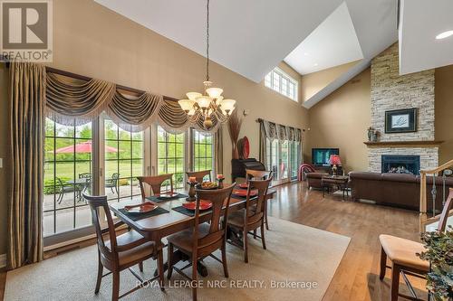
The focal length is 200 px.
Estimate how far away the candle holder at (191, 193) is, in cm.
245.3
